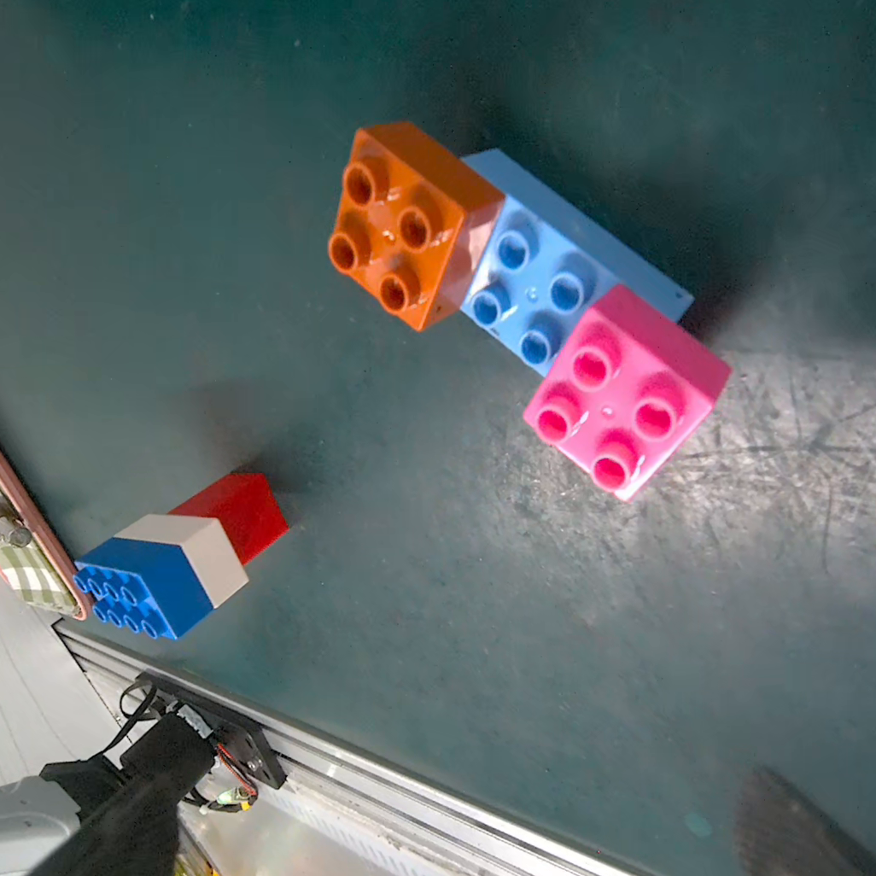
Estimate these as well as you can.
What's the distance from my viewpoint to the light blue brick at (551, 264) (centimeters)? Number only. 14.0
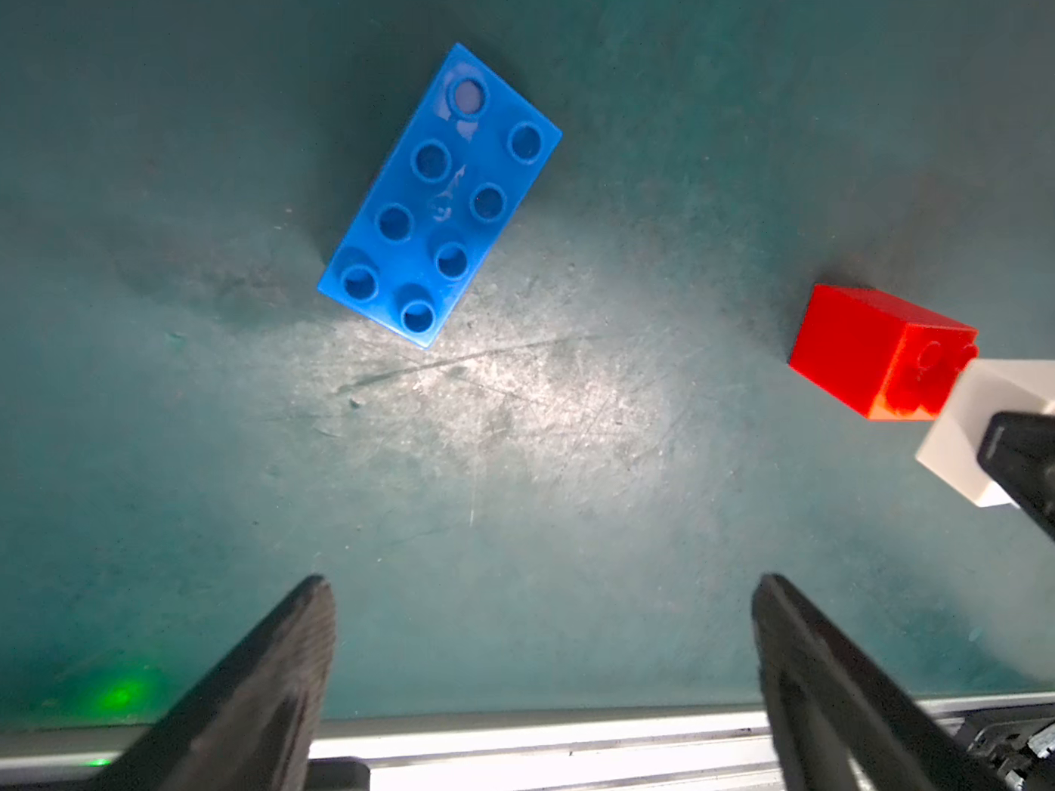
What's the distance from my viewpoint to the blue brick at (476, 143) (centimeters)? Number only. 11.9
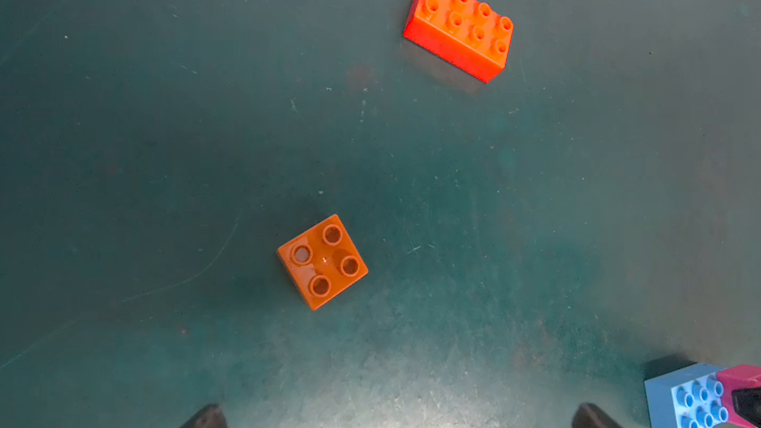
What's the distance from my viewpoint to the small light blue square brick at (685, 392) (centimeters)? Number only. 23.1
